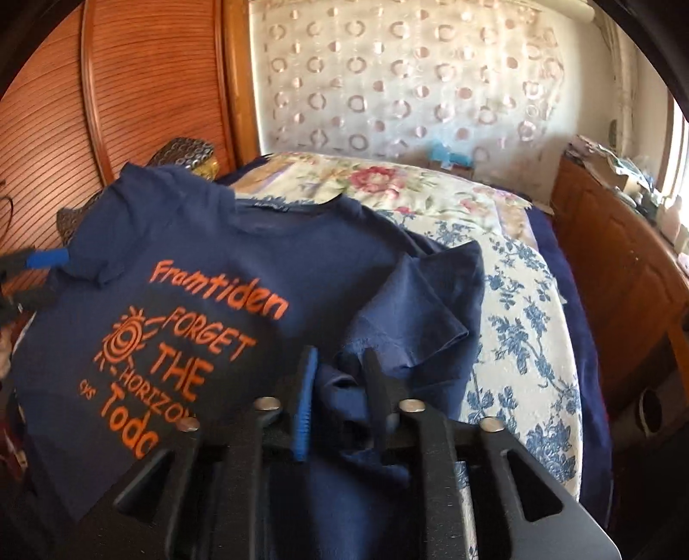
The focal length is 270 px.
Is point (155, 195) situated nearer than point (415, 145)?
Yes

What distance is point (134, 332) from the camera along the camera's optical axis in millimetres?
191

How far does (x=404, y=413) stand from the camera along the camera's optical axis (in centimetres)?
7.5

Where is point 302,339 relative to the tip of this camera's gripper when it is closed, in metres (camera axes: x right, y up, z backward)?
(-0.026, -0.001, -0.053)

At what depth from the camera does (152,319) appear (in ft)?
0.67

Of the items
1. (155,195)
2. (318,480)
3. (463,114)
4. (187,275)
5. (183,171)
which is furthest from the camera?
(463,114)

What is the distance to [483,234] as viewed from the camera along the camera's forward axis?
0.29 meters

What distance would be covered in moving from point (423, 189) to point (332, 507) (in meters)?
1.12

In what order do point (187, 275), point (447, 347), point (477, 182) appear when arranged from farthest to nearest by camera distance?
point (477, 182), point (187, 275), point (447, 347)

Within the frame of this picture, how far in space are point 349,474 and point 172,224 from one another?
35.3 centimetres

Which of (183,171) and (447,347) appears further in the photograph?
(183,171)

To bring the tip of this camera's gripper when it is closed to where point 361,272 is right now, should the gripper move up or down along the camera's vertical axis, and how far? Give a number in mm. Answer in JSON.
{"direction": "up", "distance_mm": 49}

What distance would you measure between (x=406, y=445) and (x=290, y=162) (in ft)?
4.41

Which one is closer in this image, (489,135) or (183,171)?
(183,171)

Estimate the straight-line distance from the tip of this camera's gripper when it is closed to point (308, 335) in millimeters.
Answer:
60

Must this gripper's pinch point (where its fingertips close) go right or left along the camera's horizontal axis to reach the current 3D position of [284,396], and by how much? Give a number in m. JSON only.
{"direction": "left", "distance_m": 0.020}

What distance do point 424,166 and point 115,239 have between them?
1.96m

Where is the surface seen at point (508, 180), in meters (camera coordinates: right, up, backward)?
(1.254, 0.773, -1.543)

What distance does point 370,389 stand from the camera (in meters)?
0.09

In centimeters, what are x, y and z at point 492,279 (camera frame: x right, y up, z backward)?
(15.7, 0.6, -23.7)

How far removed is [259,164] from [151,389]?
126.4 cm

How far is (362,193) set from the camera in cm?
98.5

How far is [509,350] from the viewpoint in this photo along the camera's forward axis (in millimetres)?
177

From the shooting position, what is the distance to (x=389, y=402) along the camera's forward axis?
81 millimetres

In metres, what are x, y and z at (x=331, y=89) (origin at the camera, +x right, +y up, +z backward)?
(-0.046, 1.462, -1.592)

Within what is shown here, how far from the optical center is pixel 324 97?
1.65 m

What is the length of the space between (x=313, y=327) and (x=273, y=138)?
232.3 cm
